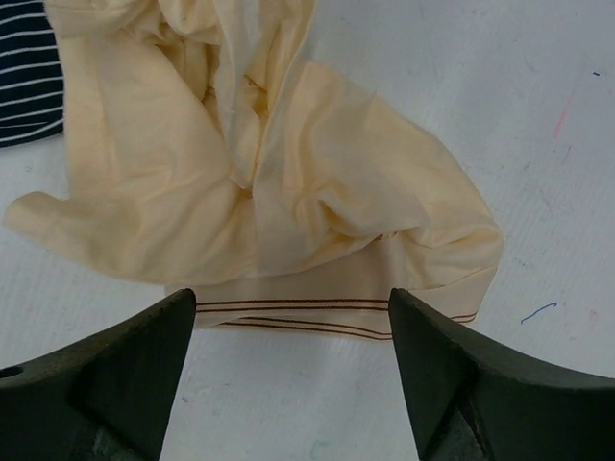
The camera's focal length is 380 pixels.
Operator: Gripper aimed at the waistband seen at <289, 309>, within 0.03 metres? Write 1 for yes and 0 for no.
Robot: 0
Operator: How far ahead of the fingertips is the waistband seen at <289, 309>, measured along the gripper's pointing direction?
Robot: 1.9 centimetres
